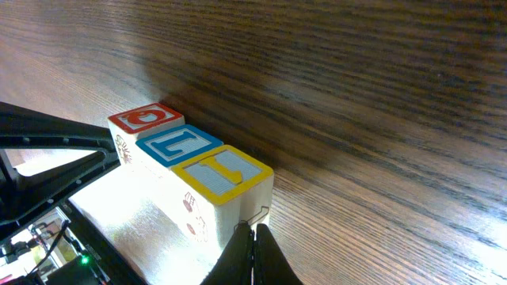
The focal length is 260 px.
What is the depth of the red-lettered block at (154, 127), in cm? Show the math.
True size ~ 3.7 cm
Edge pixels: (114, 141), (184, 118)
Apparent size = sqrt((184 - 114)**2 + (141 - 118)**2) = 74 px
Depth = focal length * true size / apparent size = 260 * 3.7 / 74 = 13.0 cm
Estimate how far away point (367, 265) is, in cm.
10.2
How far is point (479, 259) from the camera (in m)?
0.07
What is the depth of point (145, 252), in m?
0.31
